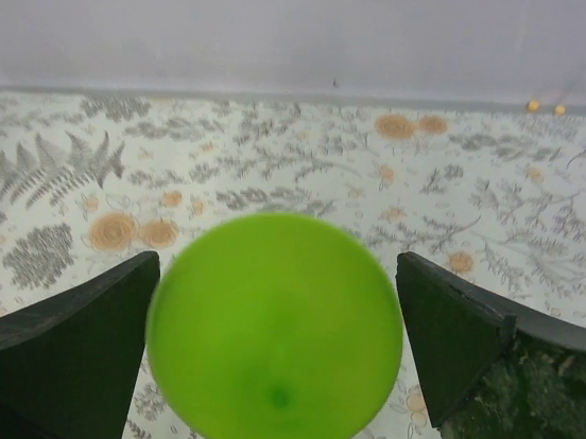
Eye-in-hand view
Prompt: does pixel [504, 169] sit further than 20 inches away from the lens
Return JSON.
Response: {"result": false}

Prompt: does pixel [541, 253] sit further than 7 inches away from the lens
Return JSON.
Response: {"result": true}

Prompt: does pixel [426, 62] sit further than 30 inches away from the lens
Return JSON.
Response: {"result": false}

